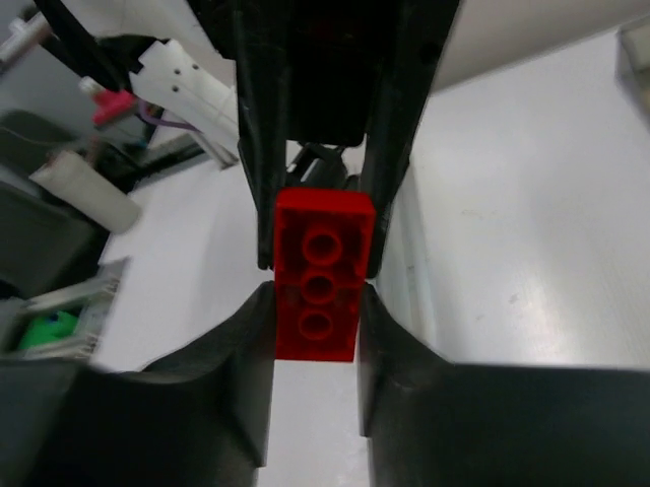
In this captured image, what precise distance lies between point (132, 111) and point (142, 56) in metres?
1.008

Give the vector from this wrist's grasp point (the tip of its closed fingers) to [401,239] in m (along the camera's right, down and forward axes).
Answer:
(0.096, -0.020, 0.380)

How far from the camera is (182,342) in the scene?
1.950 ft

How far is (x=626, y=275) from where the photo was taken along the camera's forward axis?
1.256 feet

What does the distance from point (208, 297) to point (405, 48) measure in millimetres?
557

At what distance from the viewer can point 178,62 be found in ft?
1.395

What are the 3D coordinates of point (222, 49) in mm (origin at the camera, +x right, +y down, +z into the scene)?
(-83, -144, 297)

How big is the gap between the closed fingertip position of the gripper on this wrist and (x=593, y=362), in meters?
0.328

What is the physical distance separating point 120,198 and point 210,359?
0.870 metres

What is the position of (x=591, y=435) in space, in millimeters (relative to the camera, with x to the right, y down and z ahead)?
(20, 15, 30)

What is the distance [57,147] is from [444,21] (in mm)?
3142

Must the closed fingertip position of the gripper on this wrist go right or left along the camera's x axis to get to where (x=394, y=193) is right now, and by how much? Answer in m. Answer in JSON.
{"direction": "right", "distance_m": 0.028}

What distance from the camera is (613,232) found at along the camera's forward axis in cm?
41.1

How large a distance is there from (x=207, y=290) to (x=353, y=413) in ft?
1.067

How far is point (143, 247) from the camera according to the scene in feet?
2.596

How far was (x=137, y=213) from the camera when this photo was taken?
862 mm

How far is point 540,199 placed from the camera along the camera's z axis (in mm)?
471

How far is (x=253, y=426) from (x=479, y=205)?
1.556 ft

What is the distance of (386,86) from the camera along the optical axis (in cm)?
14.6

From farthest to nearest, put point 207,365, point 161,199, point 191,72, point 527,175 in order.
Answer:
point 161,199 → point 527,175 → point 191,72 → point 207,365

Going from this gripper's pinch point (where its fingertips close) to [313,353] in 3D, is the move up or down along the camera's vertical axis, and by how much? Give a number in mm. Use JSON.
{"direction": "down", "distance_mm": 23}

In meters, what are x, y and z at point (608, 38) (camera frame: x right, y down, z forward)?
(0.399, -0.294, 0.572)

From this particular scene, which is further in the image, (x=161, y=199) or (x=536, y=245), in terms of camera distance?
(x=161, y=199)

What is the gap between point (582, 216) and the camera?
435 millimetres

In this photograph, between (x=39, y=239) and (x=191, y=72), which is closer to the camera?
(x=191, y=72)

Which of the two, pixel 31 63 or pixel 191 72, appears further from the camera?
pixel 31 63

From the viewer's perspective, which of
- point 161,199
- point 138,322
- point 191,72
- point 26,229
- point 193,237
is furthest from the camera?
point 26,229
